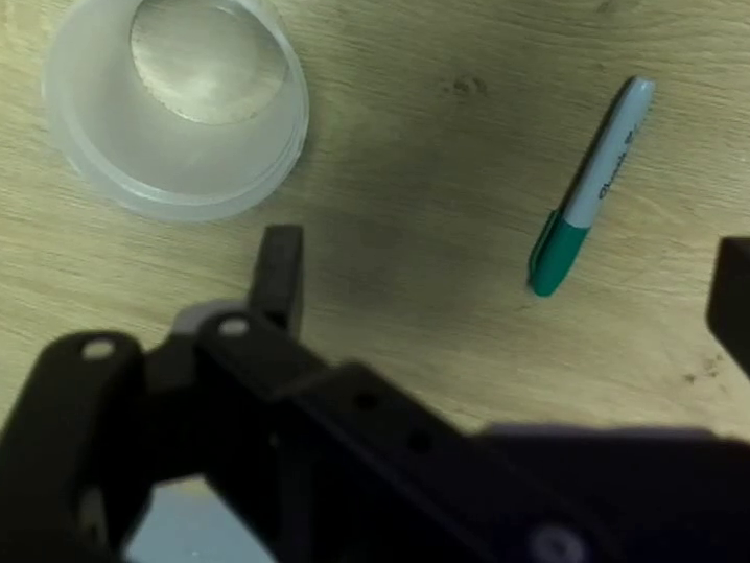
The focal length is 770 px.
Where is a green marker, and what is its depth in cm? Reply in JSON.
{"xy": [592, 185], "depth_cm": 41.3}
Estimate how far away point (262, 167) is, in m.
0.368
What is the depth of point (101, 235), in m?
0.464
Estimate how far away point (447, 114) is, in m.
0.420
